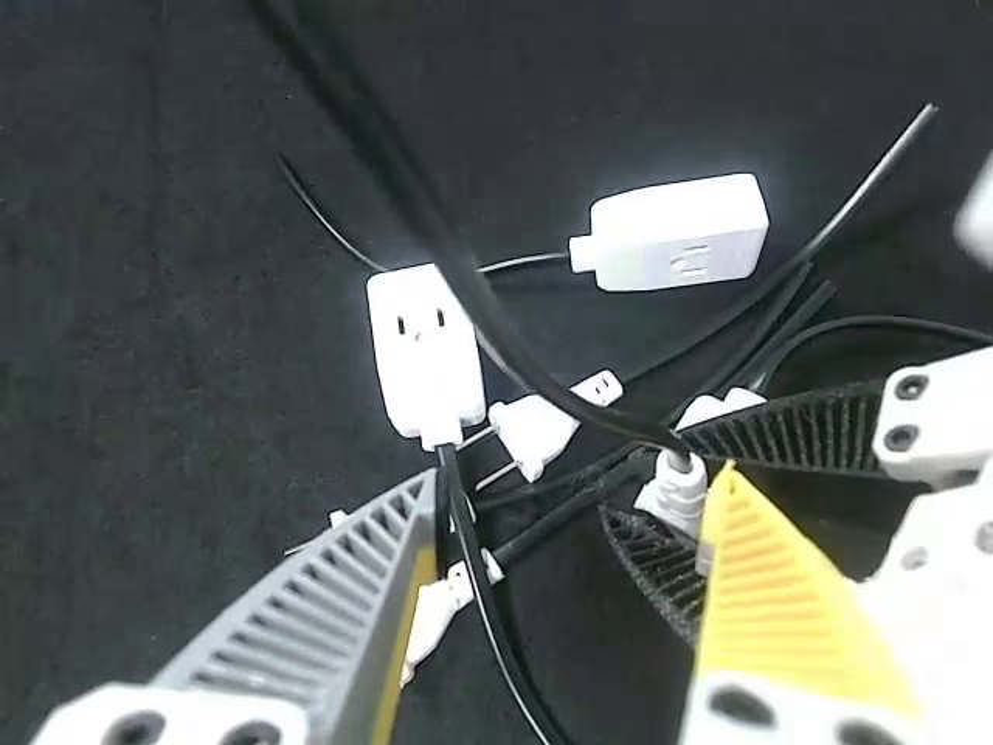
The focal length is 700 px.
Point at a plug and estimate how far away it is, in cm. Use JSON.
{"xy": [698, 232], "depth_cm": 20.0}
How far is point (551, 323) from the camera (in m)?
0.209
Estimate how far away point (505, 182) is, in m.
0.226
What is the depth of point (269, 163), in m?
0.235
